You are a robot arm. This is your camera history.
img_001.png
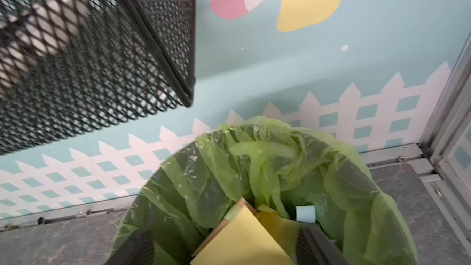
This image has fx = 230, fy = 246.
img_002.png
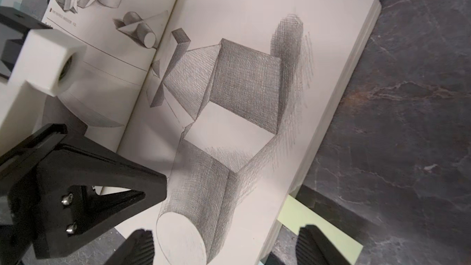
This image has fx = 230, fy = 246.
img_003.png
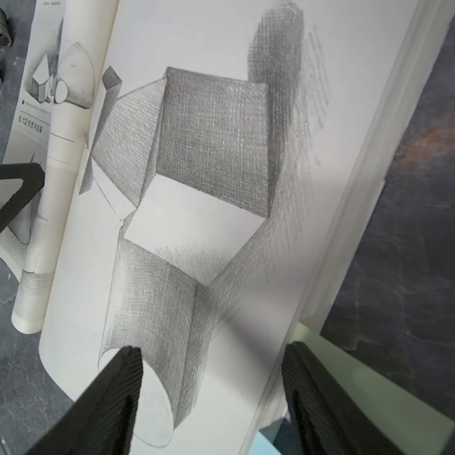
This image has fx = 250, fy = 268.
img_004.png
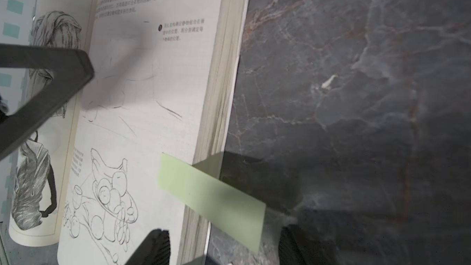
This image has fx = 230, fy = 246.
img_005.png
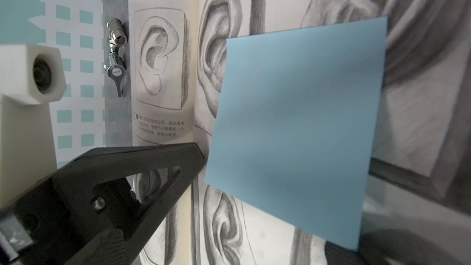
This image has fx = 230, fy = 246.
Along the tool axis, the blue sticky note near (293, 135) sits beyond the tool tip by 1.1 inches.
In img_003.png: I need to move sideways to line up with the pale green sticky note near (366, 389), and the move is 2.3 inches to the right.
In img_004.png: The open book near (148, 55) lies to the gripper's left.
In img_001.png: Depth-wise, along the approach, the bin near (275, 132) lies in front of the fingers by 4.5 inches.
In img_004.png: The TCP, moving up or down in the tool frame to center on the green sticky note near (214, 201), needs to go 0.1 inches up.
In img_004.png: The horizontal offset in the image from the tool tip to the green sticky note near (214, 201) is 0.2 inches to the left.
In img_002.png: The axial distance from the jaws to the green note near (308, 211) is 2.1 inches.
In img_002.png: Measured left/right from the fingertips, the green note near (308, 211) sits 2.2 inches to the right.
